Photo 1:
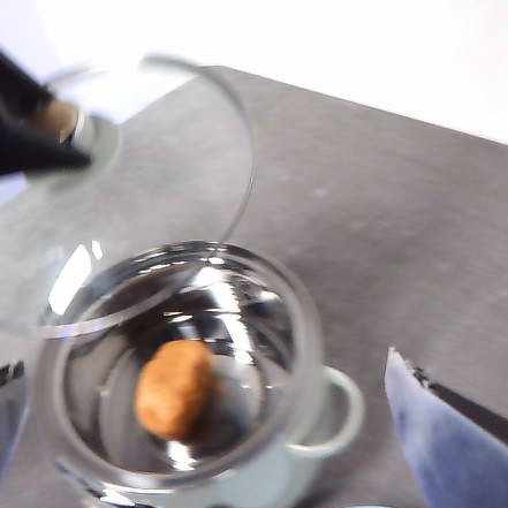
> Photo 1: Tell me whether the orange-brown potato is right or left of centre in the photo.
left
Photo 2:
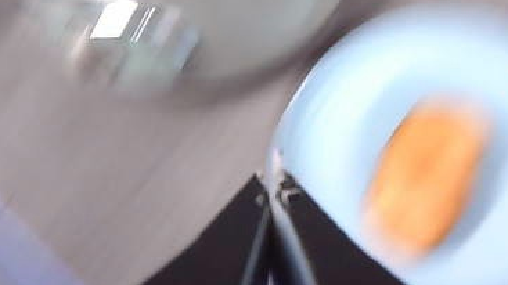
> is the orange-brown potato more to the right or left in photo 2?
right
